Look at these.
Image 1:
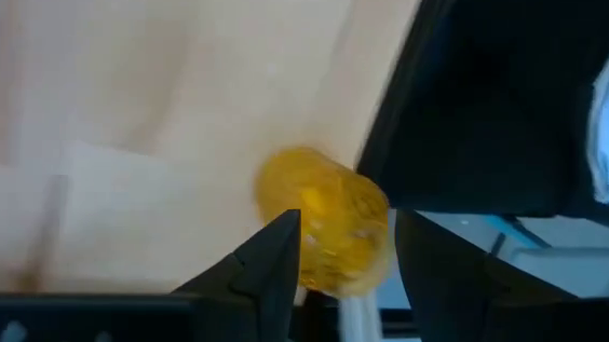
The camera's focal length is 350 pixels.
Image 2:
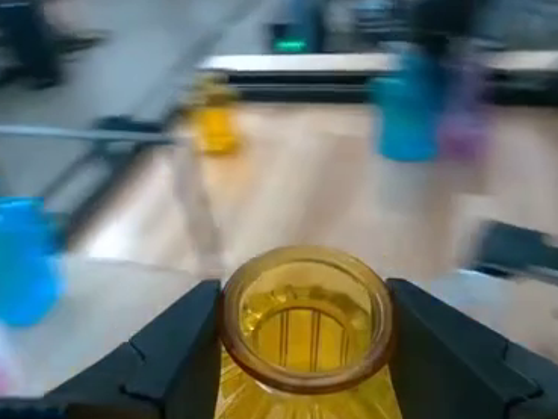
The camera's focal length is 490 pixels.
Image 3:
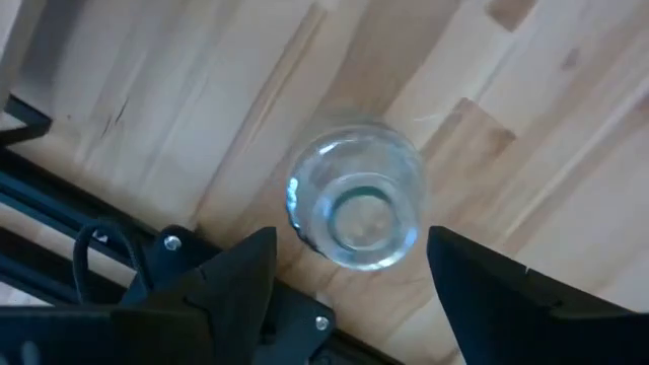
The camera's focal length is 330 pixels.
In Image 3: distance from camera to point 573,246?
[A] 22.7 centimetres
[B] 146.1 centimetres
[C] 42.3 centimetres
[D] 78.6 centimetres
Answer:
A
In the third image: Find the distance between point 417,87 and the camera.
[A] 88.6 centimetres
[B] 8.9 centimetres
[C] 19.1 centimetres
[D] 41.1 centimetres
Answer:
C
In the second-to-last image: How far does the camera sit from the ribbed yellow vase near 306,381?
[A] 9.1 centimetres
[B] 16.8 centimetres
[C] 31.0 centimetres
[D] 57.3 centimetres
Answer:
A
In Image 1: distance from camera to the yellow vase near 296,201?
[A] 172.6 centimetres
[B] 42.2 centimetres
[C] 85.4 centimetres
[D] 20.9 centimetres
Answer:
D
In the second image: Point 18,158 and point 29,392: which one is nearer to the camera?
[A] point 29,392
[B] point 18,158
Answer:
A
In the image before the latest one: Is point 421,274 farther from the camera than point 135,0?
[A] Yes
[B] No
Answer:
B
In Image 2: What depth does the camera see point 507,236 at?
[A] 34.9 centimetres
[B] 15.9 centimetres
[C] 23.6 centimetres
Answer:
C
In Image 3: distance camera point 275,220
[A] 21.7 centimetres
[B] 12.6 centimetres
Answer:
A
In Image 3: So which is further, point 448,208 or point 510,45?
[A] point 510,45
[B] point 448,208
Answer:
B
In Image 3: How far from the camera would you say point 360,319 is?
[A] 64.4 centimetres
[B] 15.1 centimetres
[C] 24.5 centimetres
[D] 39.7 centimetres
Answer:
C
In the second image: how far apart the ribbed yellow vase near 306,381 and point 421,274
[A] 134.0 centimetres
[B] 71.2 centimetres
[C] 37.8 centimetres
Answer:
C
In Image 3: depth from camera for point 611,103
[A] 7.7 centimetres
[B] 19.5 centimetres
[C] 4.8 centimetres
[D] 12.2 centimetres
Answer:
B
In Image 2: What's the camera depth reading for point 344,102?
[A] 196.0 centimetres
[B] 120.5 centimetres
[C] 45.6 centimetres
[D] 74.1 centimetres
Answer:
D
